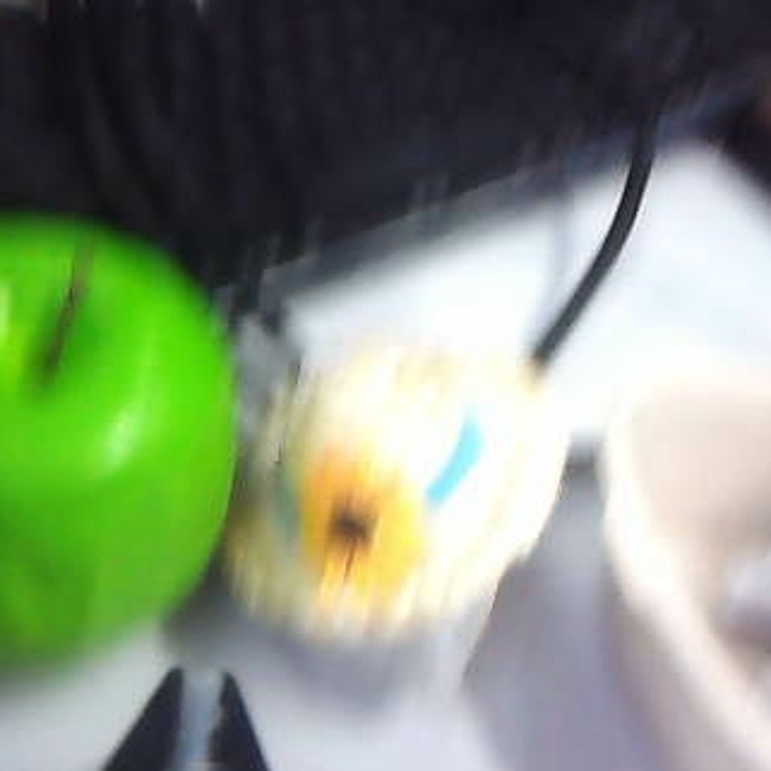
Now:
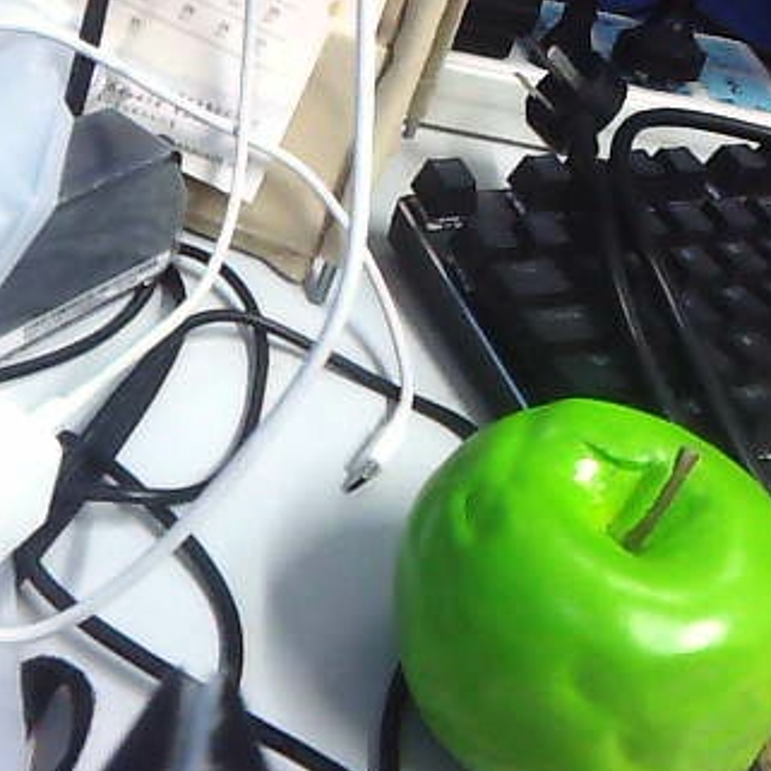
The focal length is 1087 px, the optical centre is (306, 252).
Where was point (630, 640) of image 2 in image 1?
[17, 470]
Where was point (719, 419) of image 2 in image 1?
[198, 221]
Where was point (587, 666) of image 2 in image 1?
out of view
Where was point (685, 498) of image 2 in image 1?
[92, 312]
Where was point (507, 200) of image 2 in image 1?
out of view
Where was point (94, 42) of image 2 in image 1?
out of view
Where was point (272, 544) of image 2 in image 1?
out of view
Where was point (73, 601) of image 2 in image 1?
out of view
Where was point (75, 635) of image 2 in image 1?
out of view
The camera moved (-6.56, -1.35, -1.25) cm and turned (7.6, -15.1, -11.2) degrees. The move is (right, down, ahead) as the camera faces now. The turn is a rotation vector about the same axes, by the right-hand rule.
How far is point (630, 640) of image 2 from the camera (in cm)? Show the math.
Match in image 1: (17, 470)
Lens distortion: small
Corrected for the turn = (17, 470) rotated by (-7.6, 15.1, 11.2) degrees = (254, 580)
Shift in x = 254 - 630 = -376 px
Pixels from centre = 254 - 306 = -52 px
Depth = (focal length × move right - pixels from centre × move ahead) / shift = (1087 × (-6.56) - (-52) × (-1.25)) / (-376) = (-7130.72 - 65) / (-376) = -7195.72 / (-376) = 19.1 cm
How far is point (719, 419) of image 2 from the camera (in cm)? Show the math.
Match in image 1: (198, 221)
Lens distortion: small
Corrected for the turn = (198, 221) rotated by (-7.6, 15.1, 11.2) degrees = (479, 374)
Shift in x = 479 - 719 = -240 px
Pixels from centre = 479 - 306 = 173 px
Depth = (focal length × move right - pixels from centre × move ahead) / shift = (1087 × (-6.56) - 173 × (-1.25)) / (-240) = (-7130.72 - (-216.25)) / (-240) = -6914.47 / (-240) = 28.8 cm
